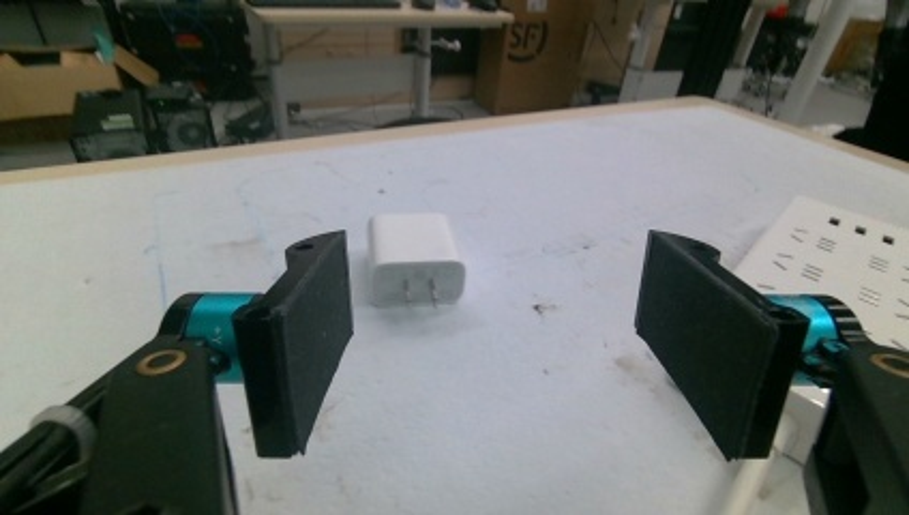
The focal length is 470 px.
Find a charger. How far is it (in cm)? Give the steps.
Position in the image: (416, 260)
Edges: (369, 259), (459, 259)
Size in pixels = 459 − 369 = 90 px
Real size ≈ 4.4 cm
Depth = focal length × real size ÷ size in pixels = 470 × 4.4 ÷ 90 = 23.0 cm
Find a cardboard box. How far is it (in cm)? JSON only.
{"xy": [532, 50], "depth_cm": 256.3}
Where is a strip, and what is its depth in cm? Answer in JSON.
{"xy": [847, 252], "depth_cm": 26.7}
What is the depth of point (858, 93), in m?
3.214
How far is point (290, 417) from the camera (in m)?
0.073
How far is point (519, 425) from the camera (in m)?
0.189
